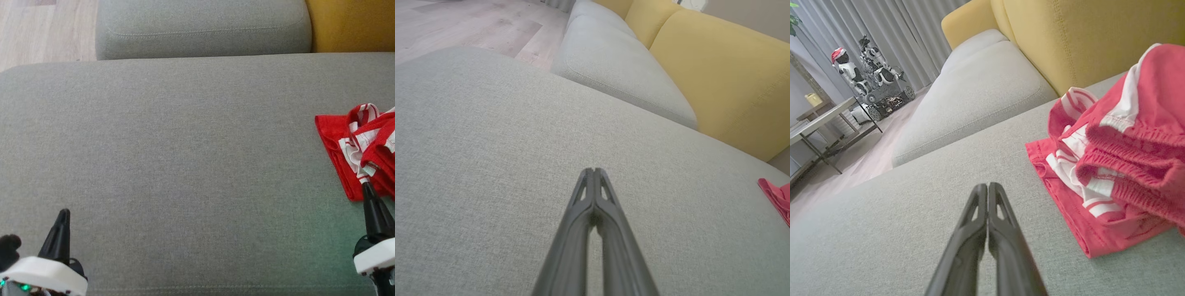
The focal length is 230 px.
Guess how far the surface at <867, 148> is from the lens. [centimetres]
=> 233.2
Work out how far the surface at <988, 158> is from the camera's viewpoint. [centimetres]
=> 36.5
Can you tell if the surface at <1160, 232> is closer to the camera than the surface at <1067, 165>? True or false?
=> True.
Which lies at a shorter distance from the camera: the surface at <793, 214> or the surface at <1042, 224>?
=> surface at <1042, 224>
